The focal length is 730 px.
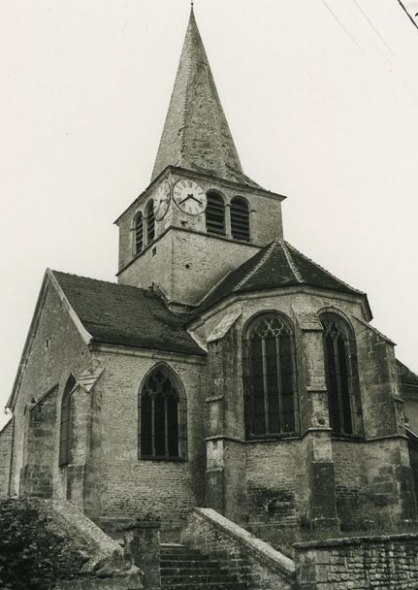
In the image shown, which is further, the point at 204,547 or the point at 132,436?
the point at 132,436

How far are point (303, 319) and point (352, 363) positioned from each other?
2.34m

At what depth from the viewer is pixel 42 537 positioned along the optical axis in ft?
40.5

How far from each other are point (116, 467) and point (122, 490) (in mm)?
692

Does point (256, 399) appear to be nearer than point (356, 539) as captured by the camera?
No

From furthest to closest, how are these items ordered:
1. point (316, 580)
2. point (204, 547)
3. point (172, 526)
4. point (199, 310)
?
point (199, 310), point (172, 526), point (204, 547), point (316, 580)

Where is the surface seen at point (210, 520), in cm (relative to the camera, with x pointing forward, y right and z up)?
(1769, 5, -542)

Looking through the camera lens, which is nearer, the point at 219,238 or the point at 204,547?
the point at 204,547

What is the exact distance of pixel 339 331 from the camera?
78.5ft

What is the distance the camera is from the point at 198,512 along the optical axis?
1830 centimetres

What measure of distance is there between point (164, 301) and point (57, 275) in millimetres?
4313

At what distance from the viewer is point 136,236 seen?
34.1 metres

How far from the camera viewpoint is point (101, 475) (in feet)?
70.0

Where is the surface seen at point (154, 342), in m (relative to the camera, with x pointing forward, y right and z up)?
(23.95, -1.77, -1.54)

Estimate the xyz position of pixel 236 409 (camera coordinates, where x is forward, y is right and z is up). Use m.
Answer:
(22.53, 0.84, -3.50)

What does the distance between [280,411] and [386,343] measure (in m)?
4.08

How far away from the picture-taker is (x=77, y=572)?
14.2 m

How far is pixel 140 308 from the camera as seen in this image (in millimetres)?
27446

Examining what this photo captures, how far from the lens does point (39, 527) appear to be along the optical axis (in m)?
12.7

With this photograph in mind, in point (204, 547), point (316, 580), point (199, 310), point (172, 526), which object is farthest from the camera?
point (199, 310)

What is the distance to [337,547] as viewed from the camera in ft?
46.9

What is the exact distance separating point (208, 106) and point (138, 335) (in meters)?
15.9

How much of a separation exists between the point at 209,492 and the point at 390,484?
5.34 m
